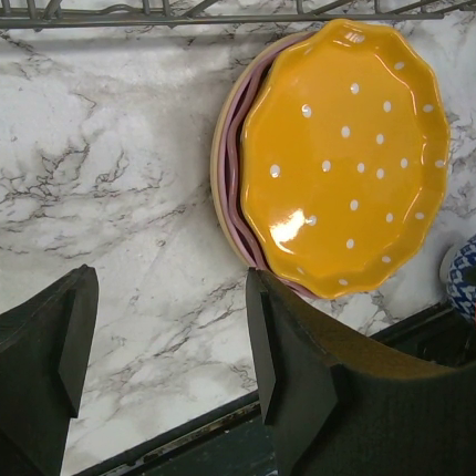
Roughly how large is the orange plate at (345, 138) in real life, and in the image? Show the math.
Real size ≈ 19.2 cm
Opposite edges: (345, 20), (345, 292)
Size in the image = 292 - 20 = 272 px
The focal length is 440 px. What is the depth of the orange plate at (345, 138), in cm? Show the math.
Depth = focal length · real size / size in the image = 440 · 19.2 / 272 = 31.1 cm
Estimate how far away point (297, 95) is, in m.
0.294
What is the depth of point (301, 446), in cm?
8.1
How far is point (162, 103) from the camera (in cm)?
29.7
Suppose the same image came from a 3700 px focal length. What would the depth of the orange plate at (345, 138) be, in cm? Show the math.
Depth = focal length · real size / size in the image = 3700 · 19.2 / 272 = 261.2 cm
